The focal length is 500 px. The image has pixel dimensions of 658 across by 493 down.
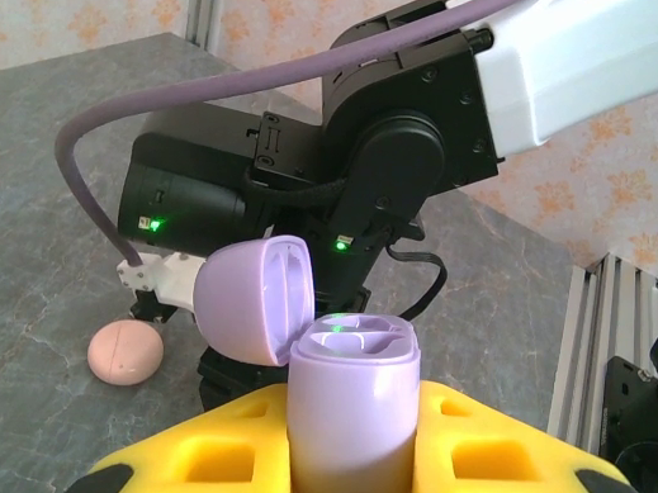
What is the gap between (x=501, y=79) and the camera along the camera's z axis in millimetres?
178

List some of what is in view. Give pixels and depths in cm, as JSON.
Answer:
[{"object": "lilac charging case", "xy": [351, 430], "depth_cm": 6.8}]

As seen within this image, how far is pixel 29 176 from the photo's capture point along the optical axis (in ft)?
1.560

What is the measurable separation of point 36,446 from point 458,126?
31.2 centimetres

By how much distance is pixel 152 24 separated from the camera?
758mm

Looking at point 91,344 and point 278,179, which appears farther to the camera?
point 91,344

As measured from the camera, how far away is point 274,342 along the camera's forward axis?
78 mm

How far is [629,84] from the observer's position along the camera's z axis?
0.185 metres

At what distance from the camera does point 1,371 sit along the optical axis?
0.340 m

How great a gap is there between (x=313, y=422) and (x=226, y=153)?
160mm

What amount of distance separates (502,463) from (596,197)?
0.691 metres

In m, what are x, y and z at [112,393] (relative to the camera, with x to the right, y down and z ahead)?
(-0.149, 0.101, 0.351)

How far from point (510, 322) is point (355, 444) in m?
0.497

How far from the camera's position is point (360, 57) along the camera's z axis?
16.8cm

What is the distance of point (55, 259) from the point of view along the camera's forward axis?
0.417m

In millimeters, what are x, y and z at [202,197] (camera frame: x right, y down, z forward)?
(-55, -22, 220)

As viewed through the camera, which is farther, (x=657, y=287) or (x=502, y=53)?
(x=657, y=287)

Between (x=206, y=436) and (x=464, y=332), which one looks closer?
(x=206, y=436)
